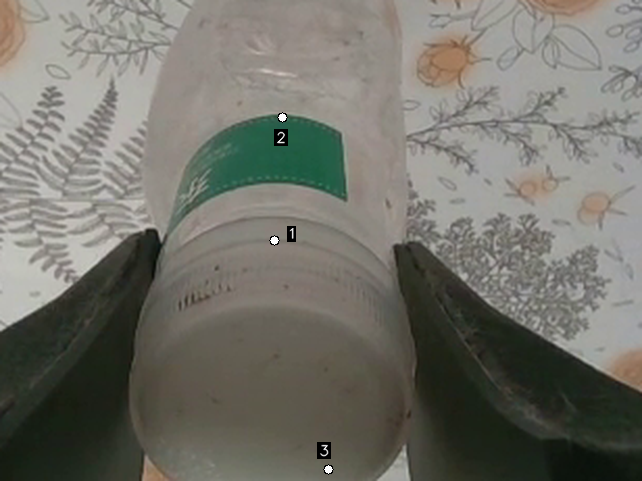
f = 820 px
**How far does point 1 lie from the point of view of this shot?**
Around 4.6 inches.

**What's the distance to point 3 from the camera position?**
Around 4.7 inches.

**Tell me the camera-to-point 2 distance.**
Around 5.9 inches.

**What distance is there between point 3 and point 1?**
Around 1.3 inches.

